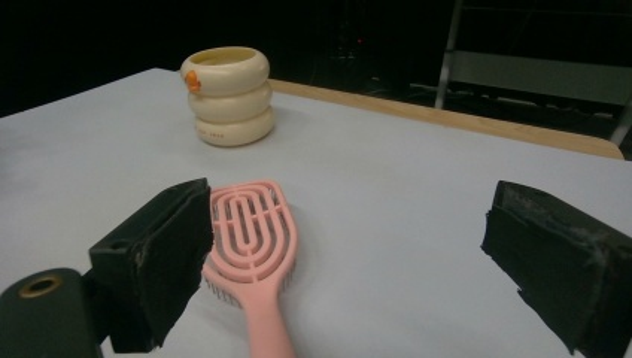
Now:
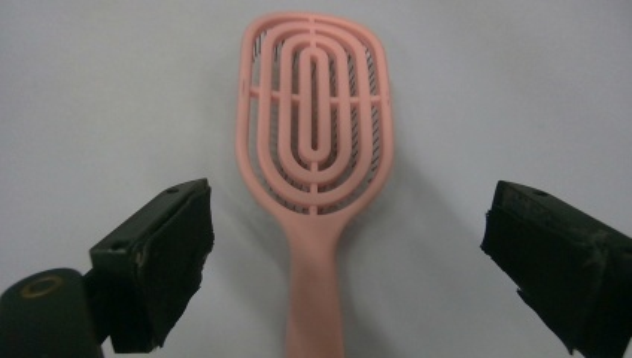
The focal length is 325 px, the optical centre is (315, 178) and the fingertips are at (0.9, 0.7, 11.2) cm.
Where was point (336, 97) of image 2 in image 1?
[254, 214]
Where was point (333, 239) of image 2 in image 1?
[274, 292]
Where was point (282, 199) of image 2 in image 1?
[233, 278]
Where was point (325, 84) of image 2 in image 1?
[247, 210]
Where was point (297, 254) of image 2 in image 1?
[249, 307]
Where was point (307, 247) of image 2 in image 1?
[256, 301]
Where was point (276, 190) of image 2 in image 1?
[227, 274]
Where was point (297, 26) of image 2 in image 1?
[225, 191]
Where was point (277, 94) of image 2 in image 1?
[218, 222]
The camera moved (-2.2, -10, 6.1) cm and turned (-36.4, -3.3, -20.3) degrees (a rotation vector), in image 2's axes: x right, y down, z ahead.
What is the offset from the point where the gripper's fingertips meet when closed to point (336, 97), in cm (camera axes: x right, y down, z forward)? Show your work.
In image 1: (254, 214)
Lens distortion: small
Corrected for the turn = (254, 214) rotated by (36.4, 3.3, 20.3) degrees = (296, -30)
Disparity in y = -30 − 97 = -127 px
Pixels from centre = -30 − 178 = -208 px
Depth = (focal length × move down − pixels from centre × move ahead) ÷ disparity = (325 × (-10) − (-208) × 6.1) ÷ (-127) = (-3250 − (-1268.8)) ÷ (-127) = -1981.2 ÷ (-127) = 15.6 cm
Right of the camera = (x − centre x) × depth ÷ focal length = (336 − 315) × 15.6 ÷ 325 = 1.0 cm
Down from the camera = (y − centre y) × depth ÷ focal length = (97 − 178) × 15.6 ÷ 325 = -3.9 cm
Offset = (right, down, depth) − fingertips = (1.0, -3.9, 15.6) − (0.9, 0.7, 11.2) = (0.1, -4.6, 4.4) cm
Between the fingers? no
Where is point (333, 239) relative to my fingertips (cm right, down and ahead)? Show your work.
In image 1: (274, 292)
Lens distortion: small
Corrected for the turn = (274, 292) rotated by (36.4, 3.3, 20.3) degrees = (294, 64)
Disparity in y = 64 − 239 = -175 px
Pixels from centre = 64 − 178 = -114 px
Depth = (focal length × move down − pixels from centre × move ahead) ÷ disparity = (325 × (-10) − (-114) × 6.1) ÷ (-175) = (-3250 − (-695.4)) ÷ (-175) = -2554.6 ÷ (-175) = 14.6 cm
Right of the camera = (x − centre x) × depth ÷ focal length = (333 − 315) × 14.6 ÷ 325 = 0.8 cm
Down from the camera = (y − centre y) × depth ÷ focal length = (239 − 178) × 14.6 ÷ 325 = 2.7 cm
Offset = (right, down, depth) − fingertips = (0.8, 2.7, 14.6) − (0.9, 0.7, 11.2) = (-0.1, 2.0, 3.4) cm
Between the fingers? no
